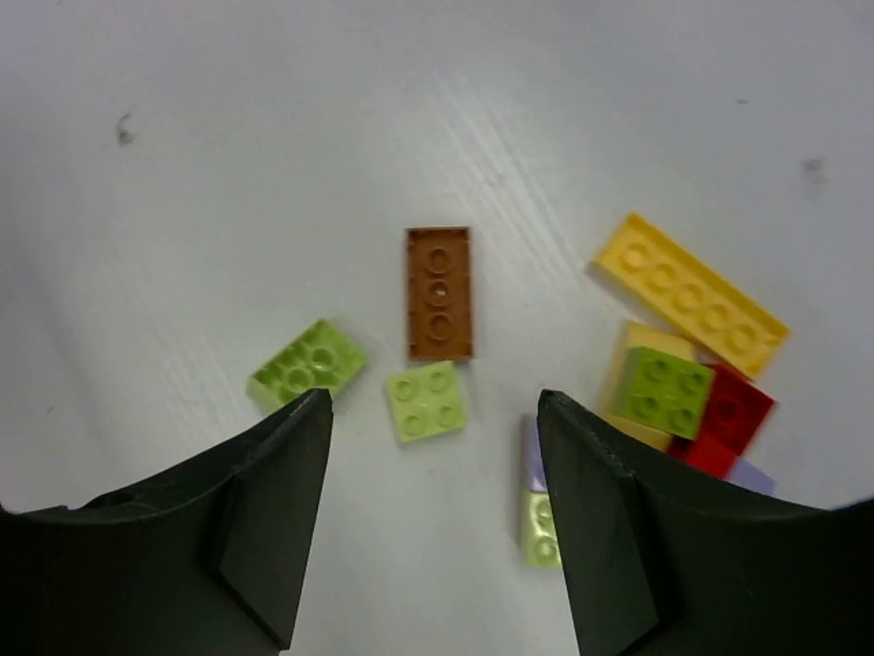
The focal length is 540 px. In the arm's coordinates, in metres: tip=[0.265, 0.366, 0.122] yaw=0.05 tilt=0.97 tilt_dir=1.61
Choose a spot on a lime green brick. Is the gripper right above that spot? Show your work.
Lime green brick: at (322, 358)
Going straight down, the gripper lands at: (434, 396)
Offset right in the picture ≈ -0.052 m
Offset up in the picture ≈ 0.018 m
Picture right, in the arm's axes = (cos(yaw), sin(yaw)) = (cos(0.05), sin(0.05)) = (0.999, 0.050)
Picture up, in the arm's axes = (-sin(yaw), cos(yaw)) = (-0.050, 0.999)
Move = offset right × picture right + offset up × picture up = -0.052 × (0.999, 0.050) + 0.018 × (-0.050, 0.999) = (-0.053, 0.015) m
Goal = tip + move = (0.265, 0.366) + (-0.053, 0.015) = (0.212, 0.381) m
Length of the move = √((-0.053)² + 0.015²) = 0.055 m
Lined up (within 0.02 m)? 0.055 ≥ 0.02, so no
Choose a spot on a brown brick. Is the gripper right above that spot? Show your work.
Brown brick: at (439, 252)
Going straight down, the gripper lands at: (434, 396)
Offset right in the picture ≈ 0.002 m
Offset up in the picture ≈ 0.070 m
Picture right, in the arm's axes = (cos(yaw), sin(yaw)) = (cos(0.05), sin(0.05)) = (0.999, 0.050)
Picture up, in the arm's axes = (-sin(yaw), cos(yaw)) = (-0.050, 0.999)
Move = offset right × picture right + offset up × picture up = 0.002 × (0.999, 0.050) + 0.070 × (-0.050, 0.999) = (-0.002, 0.070) m
Goal = tip + move = (0.265, 0.366) + (-0.002, 0.070) = (0.263, 0.436) m
Length of the move = √((-0.002)² + 0.070²) = 0.070 m
Lined up (within 0.02 m)? 0.070 ≥ 0.02, so no
